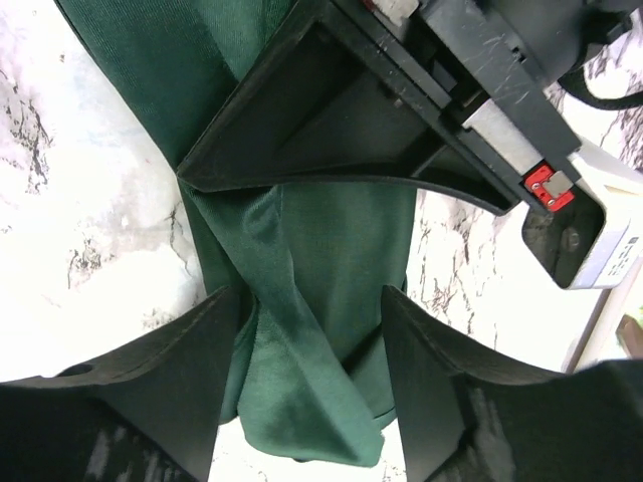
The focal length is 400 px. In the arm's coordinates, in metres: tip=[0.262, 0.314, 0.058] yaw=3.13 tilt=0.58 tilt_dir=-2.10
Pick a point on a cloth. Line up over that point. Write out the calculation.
Cloth: at (311, 251)
Where the gripper would land: (290, 266)
Gap right in the image: about 0.012 m
Gap up in the image: about 0.001 m
Image right, in the arm's axes = (cos(yaw), sin(yaw)) = (cos(3.13), sin(3.13)) = (-1.000, 0.012)
Image up, in the arm's axes = (-sin(yaw), cos(yaw)) = (-0.012, -1.000)
Move = gap right * image right + gap up * image up = 0.012 * (-1.000, 0.012) + 0.001 * (-0.012, -1.000) = (-0.012, -0.001) m
New position = tip + move = (0.262, 0.314) + (-0.012, -0.001) = (0.250, 0.313) m
Length of the move = sqrt((-0.012)^2 + (-0.001)^2) = 0.012 m
Lined up before the move (within 0.02 m)? 0.012 < 0.02, so yes
